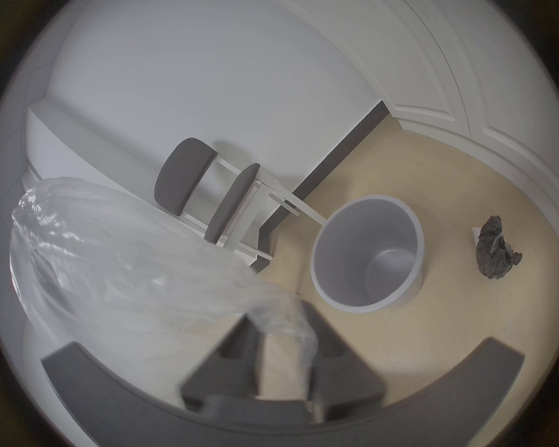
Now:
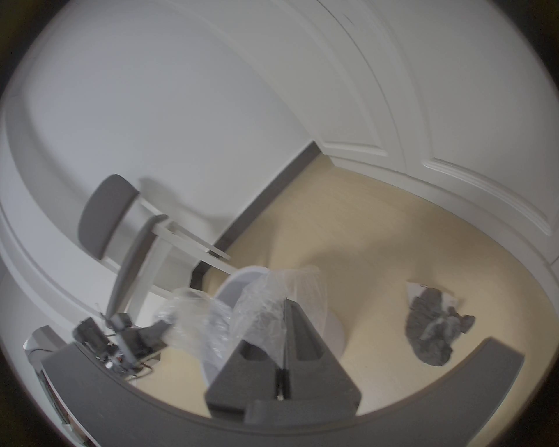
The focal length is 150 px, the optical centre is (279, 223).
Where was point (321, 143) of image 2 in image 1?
[391, 105]
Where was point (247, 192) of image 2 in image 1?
[318, 152]
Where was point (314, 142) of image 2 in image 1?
[382, 103]
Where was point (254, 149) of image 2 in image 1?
[324, 111]
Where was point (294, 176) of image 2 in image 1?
[361, 138]
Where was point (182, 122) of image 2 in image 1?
[254, 87]
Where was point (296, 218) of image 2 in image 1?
[369, 176]
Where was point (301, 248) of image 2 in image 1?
hidden
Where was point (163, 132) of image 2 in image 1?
[235, 98]
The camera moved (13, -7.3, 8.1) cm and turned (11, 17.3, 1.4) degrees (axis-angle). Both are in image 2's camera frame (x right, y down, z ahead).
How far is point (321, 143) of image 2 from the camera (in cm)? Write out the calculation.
Same point in image 1: (391, 105)
Lens distortion: too large to triangulate
Depth by eye: about 54.9 cm
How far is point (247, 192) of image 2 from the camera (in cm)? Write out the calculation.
Same point in image 1: (318, 152)
Lens distortion: too large to triangulate
Depth by eye: about 81.0 cm
